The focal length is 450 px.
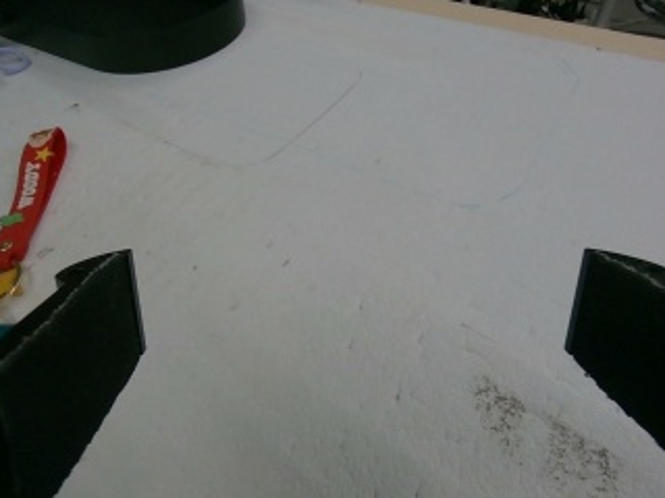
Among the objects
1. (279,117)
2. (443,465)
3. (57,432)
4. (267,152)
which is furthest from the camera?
(279,117)

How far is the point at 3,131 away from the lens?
297 millimetres

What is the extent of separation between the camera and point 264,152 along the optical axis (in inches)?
10.63

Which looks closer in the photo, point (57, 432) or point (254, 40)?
point (57, 432)

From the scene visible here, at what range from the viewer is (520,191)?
0.242 meters

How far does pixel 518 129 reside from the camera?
27.7 centimetres

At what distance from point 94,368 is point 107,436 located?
113mm

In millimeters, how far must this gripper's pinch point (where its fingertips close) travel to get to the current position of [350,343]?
80

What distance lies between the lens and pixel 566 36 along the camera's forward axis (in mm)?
354

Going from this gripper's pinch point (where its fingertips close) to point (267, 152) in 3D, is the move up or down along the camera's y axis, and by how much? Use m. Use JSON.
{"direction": "up", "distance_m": 0.067}

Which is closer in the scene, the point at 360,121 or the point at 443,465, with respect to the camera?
the point at 443,465

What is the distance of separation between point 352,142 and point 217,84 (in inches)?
4.87

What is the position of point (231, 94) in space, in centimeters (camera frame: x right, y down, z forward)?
(-7.2, -11.0, 31.5)

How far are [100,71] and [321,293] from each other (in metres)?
0.281

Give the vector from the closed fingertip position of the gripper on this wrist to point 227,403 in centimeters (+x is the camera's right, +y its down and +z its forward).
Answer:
(-4.2, 5.1, 5.8)

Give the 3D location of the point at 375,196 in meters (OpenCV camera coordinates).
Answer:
(0.022, -0.028, 0.242)

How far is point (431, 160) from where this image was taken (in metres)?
0.260

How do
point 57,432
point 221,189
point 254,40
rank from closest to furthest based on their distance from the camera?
point 57,432 → point 221,189 → point 254,40

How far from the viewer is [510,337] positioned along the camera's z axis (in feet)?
0.614

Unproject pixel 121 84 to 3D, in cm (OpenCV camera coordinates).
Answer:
(-16.1, -12.6, 33.3)

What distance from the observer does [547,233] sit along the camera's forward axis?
22.3cm

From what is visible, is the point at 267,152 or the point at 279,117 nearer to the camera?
the point at 267,152

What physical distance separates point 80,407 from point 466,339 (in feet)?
0.498

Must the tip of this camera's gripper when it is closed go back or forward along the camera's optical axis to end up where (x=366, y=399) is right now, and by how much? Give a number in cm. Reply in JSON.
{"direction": "forward", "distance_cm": 5.8}

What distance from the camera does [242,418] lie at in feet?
0.548

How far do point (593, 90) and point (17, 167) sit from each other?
0.372m

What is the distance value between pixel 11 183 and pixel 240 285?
17.1cm
